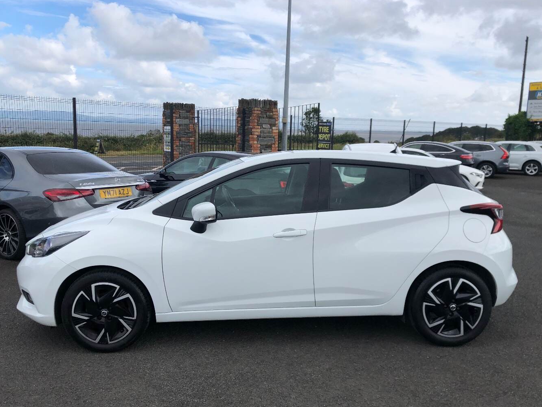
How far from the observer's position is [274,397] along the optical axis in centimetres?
316

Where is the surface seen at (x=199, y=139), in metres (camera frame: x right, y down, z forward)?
(-2.52, -2.24, 17.66)

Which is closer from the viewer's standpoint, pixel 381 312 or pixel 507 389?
pixel 507 389

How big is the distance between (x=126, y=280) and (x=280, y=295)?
1.16 metres

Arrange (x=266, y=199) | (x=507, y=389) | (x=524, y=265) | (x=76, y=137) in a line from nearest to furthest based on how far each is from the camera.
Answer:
1. (x=507, y=389)
2. (x=266, y=199)
3. (x=524, y=265)
4. (x=76, y=137)

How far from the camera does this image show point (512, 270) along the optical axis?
13.3 feet

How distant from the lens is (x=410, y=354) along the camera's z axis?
3836mm

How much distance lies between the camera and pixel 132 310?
3.78 m

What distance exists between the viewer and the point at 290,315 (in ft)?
12.7

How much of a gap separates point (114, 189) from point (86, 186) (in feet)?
1.31

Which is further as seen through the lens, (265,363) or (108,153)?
(108,153)

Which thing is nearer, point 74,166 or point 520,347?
point 520,347

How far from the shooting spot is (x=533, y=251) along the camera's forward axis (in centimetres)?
753

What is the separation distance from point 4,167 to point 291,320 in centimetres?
460

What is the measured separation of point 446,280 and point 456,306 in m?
0.22

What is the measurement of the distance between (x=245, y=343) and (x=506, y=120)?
39.0 meters

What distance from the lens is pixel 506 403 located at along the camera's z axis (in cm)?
312

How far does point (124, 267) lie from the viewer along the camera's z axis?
12.1 feet

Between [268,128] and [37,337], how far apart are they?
1375 cm

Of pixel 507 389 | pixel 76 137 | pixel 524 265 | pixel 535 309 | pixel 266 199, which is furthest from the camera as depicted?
pixel 76 137

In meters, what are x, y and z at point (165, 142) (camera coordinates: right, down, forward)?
(-3.69, -2.13, 17.59)

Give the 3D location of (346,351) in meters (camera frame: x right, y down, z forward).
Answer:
(0.59, 1.14, 3.89)

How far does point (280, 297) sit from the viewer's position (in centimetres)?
382
